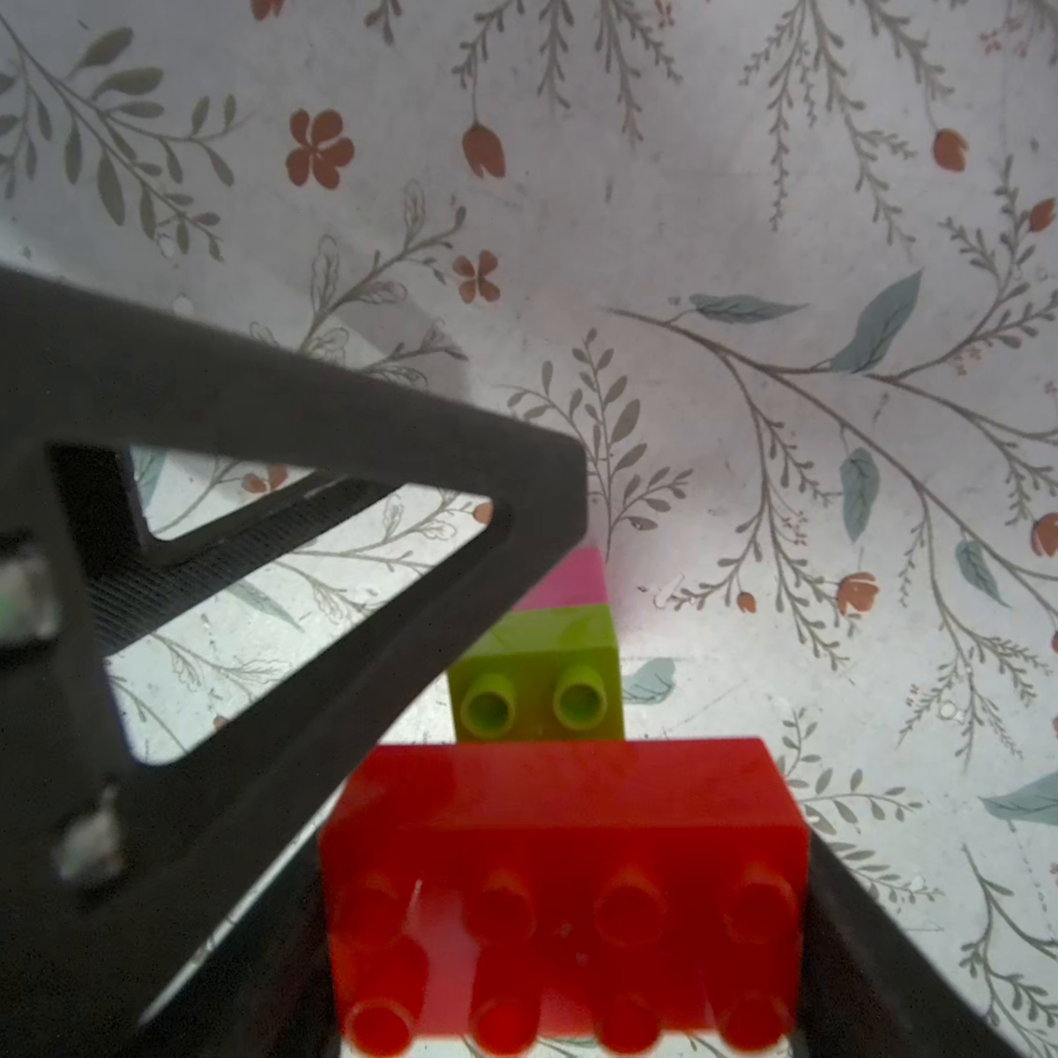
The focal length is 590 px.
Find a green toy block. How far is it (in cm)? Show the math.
Pixel: (532, 685)
Opposite edges: (449, 685), (619, 671)
Span in pixels = sqrt((619 - 449)^2 + (685 - 671)^2) = 171 px
Actual span: about 3.1 cm
Depth = focal length * actual span / span in pixels = 590 * 3.1 / 171 = 10.7 cm
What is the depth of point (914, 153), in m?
0.142
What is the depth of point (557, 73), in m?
0.138
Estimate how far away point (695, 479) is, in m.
0.159
